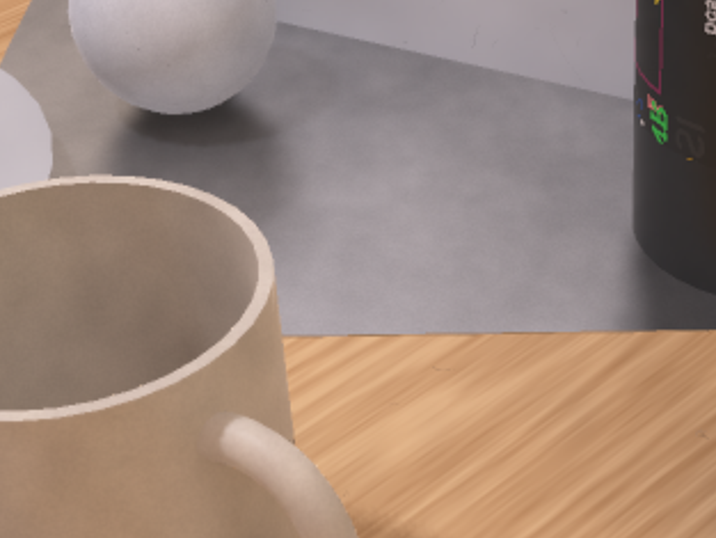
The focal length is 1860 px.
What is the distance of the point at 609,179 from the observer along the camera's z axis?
1.867ft

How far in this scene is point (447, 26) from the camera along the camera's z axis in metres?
0.635

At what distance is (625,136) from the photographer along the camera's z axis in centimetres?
59.0

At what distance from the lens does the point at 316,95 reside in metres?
0.627

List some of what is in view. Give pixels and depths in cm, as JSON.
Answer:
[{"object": "ball", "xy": [172, 8], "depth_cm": 57.8}, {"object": "mug", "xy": [110, 504], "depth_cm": 35.6}]
